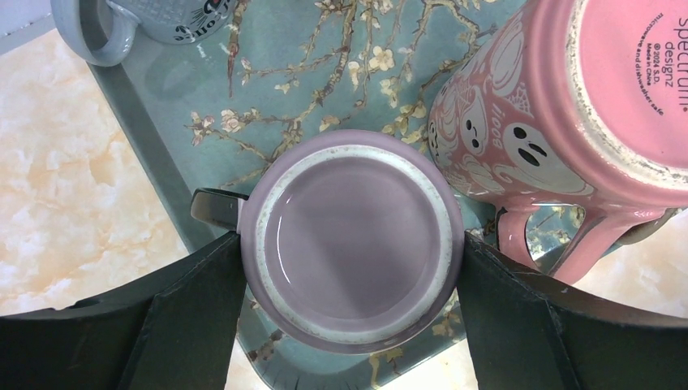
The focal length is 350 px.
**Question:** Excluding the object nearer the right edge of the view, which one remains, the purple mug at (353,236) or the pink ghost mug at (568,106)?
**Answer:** the purple mug

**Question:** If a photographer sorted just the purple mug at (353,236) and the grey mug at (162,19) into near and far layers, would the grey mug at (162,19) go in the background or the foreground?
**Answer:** the background

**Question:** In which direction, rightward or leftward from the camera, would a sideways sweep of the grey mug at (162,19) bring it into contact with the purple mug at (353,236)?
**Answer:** rightward

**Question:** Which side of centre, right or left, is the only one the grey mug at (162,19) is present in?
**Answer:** left

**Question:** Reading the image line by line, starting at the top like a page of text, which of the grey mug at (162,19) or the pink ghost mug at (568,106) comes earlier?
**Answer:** the grey mug

